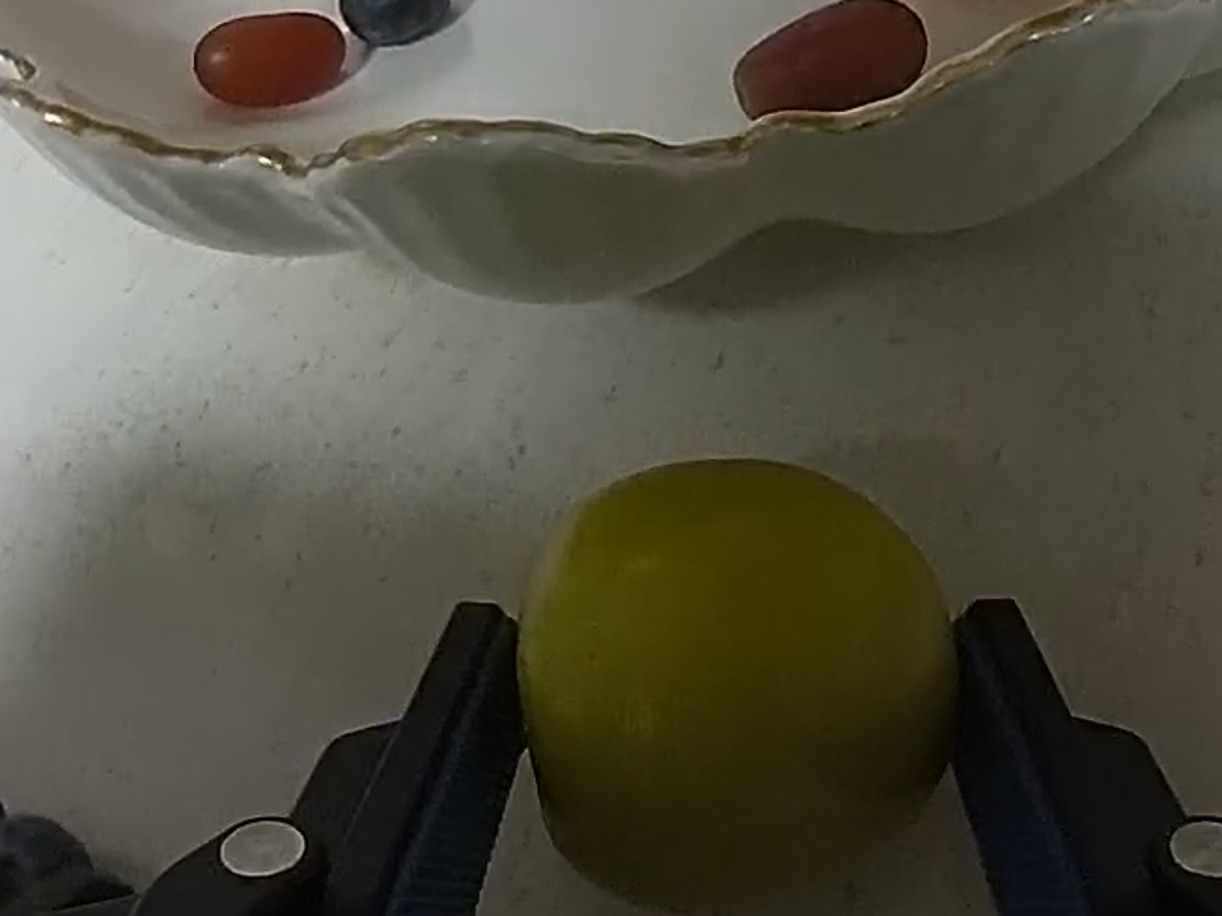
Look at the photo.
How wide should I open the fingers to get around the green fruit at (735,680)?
about 41 millimeters
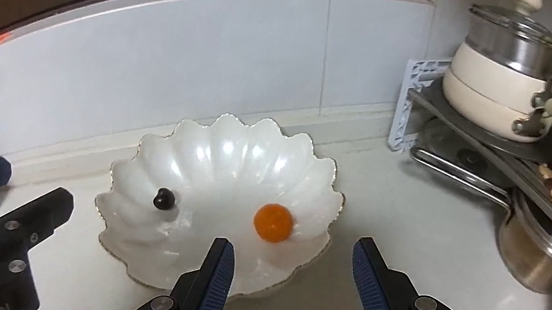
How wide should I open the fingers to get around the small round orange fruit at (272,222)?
about 45 millimeters
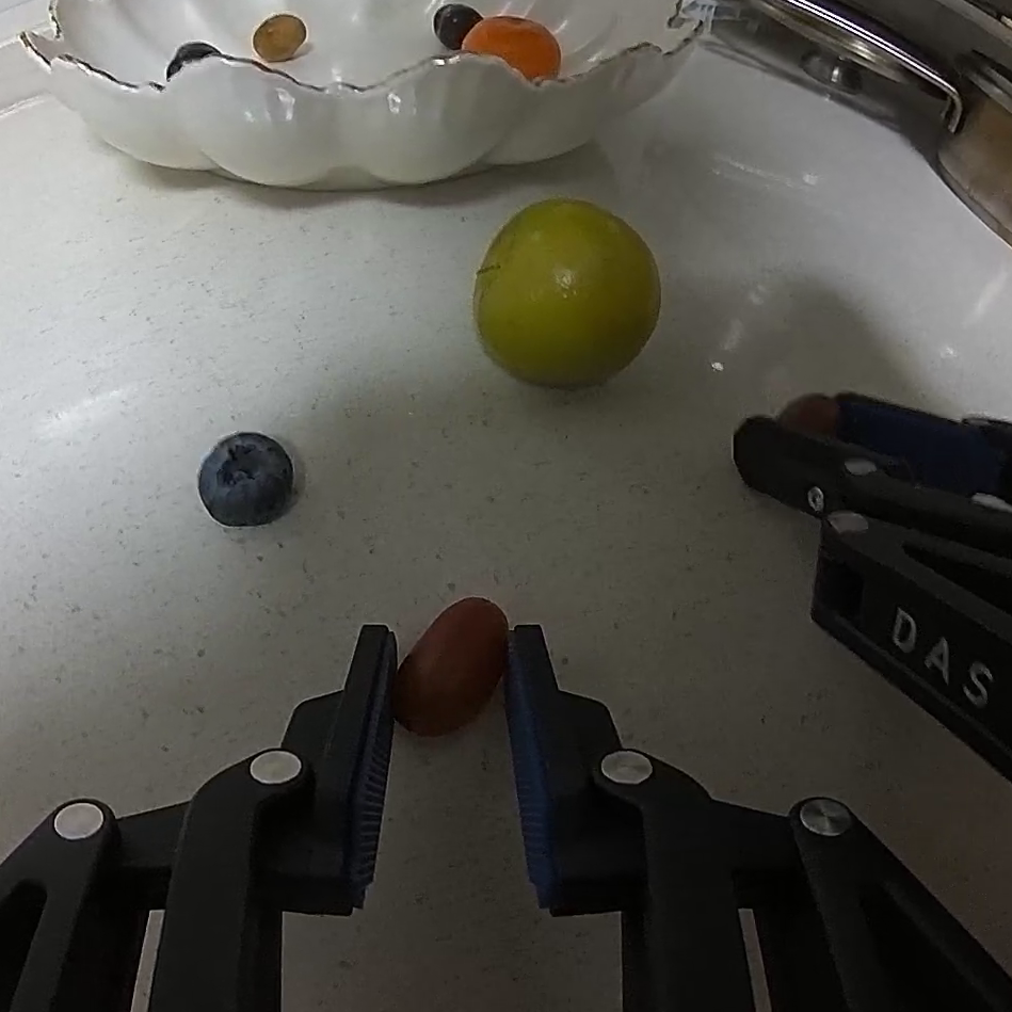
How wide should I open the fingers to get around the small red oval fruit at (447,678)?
about 18 millimeters
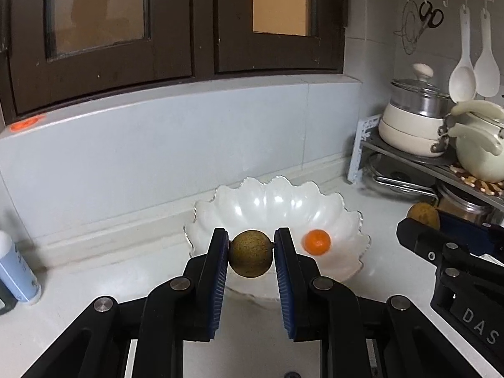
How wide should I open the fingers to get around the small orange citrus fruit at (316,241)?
about 50 millimeters
